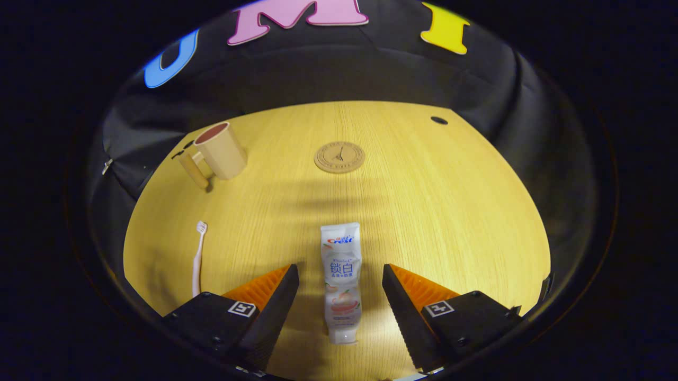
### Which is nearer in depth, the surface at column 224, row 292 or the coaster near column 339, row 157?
the surface at column 224, row 292

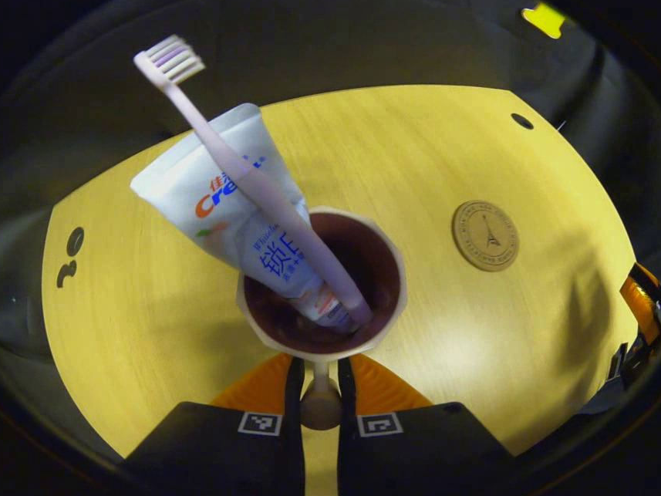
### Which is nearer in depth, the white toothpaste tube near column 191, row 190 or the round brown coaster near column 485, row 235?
the white toothpaste tube

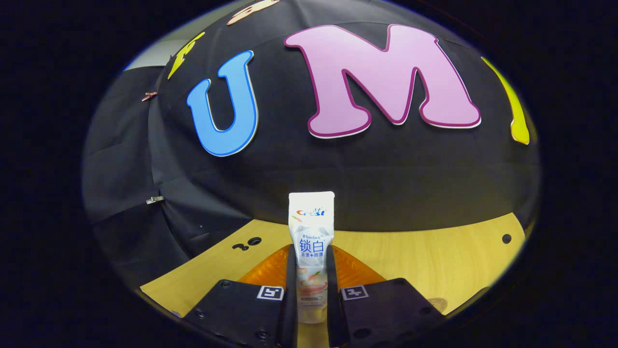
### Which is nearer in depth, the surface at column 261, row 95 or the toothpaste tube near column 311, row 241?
the toothpaste tube near column 311, row 241

